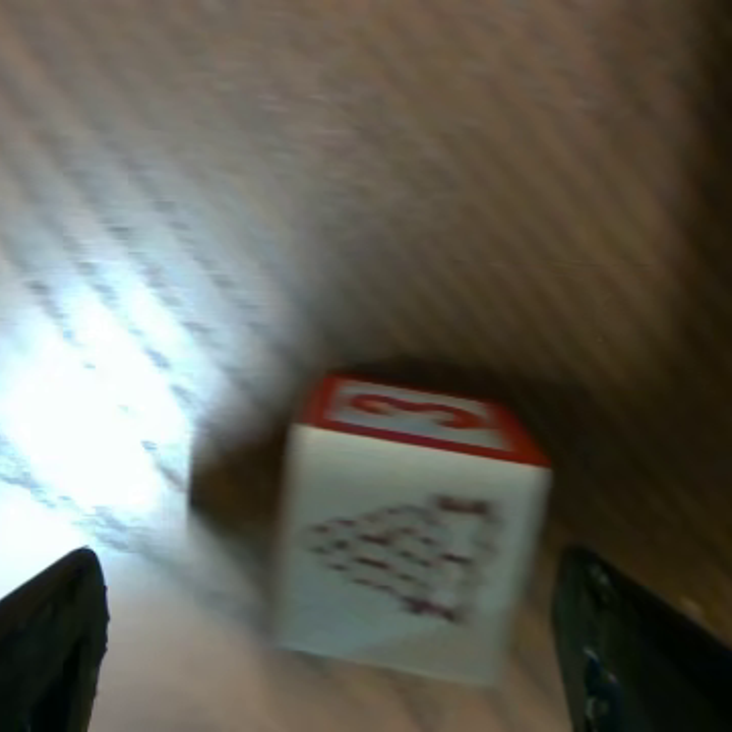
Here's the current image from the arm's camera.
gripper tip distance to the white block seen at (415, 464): 3.0cm
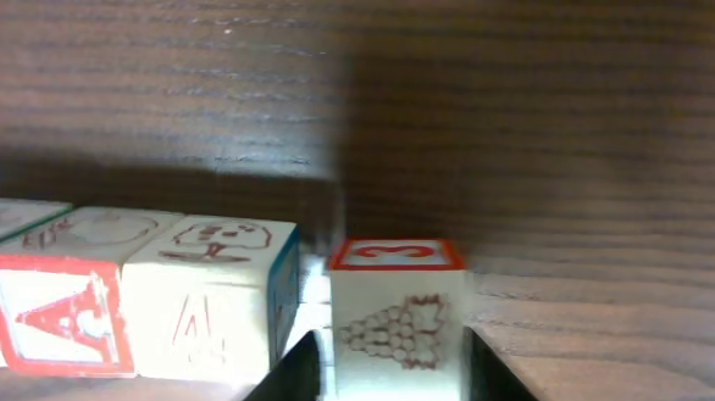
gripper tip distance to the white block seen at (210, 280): 4.4cm
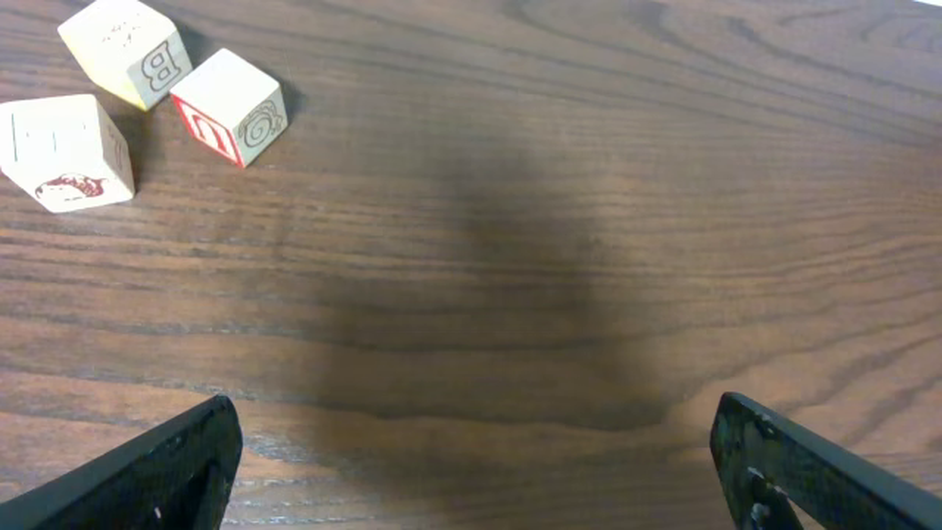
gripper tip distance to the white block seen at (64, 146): 17.8cm
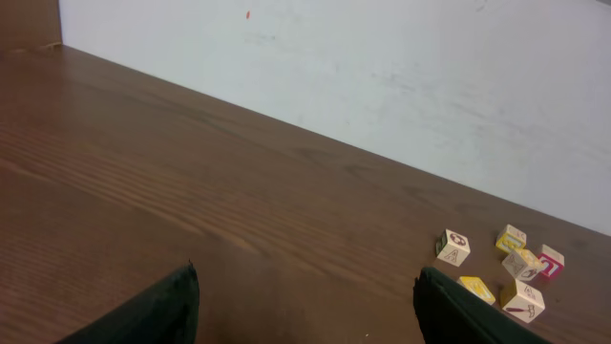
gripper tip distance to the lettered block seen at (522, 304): 36.3cm
